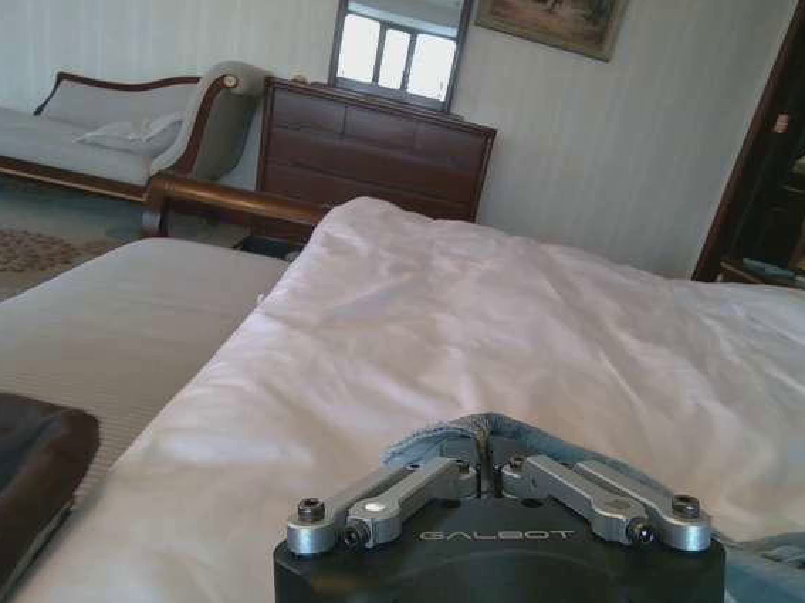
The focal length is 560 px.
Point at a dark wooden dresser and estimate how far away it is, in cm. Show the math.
Pixel: (335, 145)
Edge pixels: (263, 133), (482, 184)
Size in the image = √((482 - 263)² + (184 - 133)²) = 225 px
True size ≈ 113.1 cm
Distance = focal length · true size / size in the image = 560 · 113.1 / 225 = 281.5 cm
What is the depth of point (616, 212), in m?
3.528
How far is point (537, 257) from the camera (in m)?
1.345
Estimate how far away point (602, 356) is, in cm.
78.2
